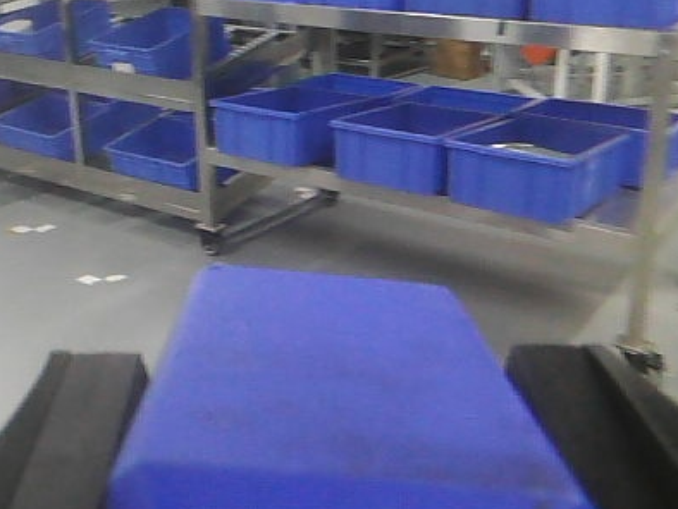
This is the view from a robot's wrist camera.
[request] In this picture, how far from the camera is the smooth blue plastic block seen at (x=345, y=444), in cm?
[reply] about 8.3 centimeters
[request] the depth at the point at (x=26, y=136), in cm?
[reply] about 324.6 centimeters
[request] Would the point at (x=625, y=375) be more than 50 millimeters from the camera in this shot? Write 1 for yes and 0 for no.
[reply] 1
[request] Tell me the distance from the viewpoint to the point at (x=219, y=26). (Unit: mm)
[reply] about 2697 millimeters
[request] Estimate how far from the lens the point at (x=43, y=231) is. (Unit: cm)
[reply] about 296.8 centimeters
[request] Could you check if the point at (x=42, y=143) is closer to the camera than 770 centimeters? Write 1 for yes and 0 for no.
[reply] 1
